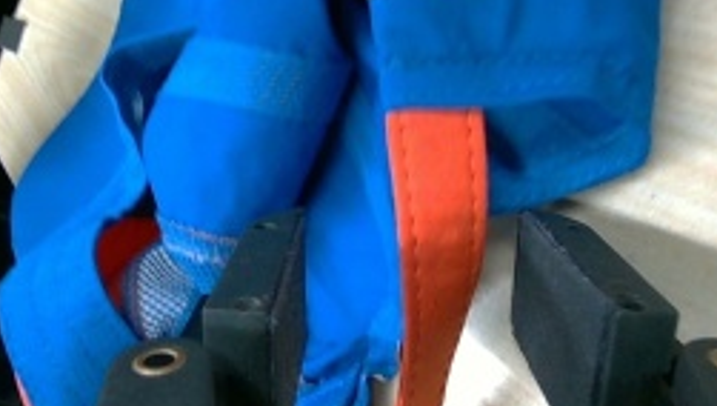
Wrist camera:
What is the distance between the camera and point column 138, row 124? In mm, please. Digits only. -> 194
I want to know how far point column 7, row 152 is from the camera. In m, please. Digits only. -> 0.355
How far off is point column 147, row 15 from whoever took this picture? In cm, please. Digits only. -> 24.5
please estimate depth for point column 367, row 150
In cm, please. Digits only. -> 14.1
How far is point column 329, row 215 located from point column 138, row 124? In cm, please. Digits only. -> 8.2
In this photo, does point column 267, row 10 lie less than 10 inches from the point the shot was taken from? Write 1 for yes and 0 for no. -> 1
